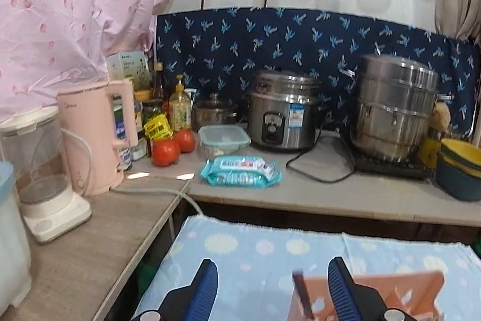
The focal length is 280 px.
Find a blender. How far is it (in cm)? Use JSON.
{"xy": [46, 187], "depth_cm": 40.0}
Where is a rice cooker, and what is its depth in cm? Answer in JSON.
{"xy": [284, 111], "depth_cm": 84.6}
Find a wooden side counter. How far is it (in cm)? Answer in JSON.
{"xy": [91, 269], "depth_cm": 35.6}
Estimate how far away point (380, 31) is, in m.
0.93
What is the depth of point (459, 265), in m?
0.51
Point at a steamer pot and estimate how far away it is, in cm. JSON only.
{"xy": [397, 106], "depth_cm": 72.9}
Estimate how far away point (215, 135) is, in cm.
83.3
